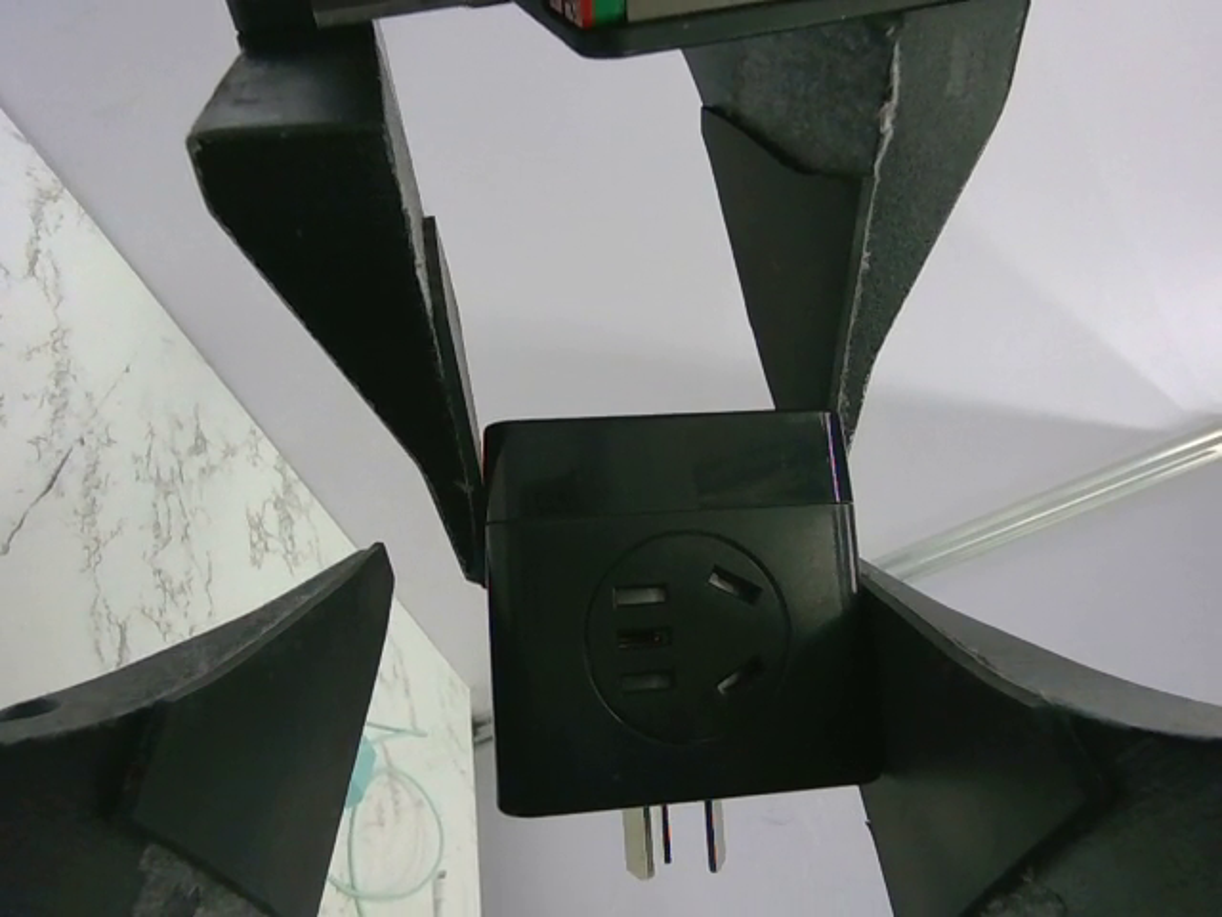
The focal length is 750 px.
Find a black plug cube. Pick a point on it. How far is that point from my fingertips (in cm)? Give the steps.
Where the fingertips would meet: pixel (598, 565), depth: about 14.9 cm
Black plug cube: pixel (680, 648), depth: about 11.2 cm
Forward = object depth - fingertip depth = 11.2 - 14.9 = -3.7 cm
Right of the fingertips: about 1.3 cm
Down from the fingertips: about 0.7 cm
Distance = sqrt(forward^2 + right^2 + down^2) = sqrt((-3.7)^2 + 1.3^2 + 0.7^2) = 4.0 cm
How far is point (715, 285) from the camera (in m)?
0.639
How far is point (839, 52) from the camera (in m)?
0.099
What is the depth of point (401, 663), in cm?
71.7
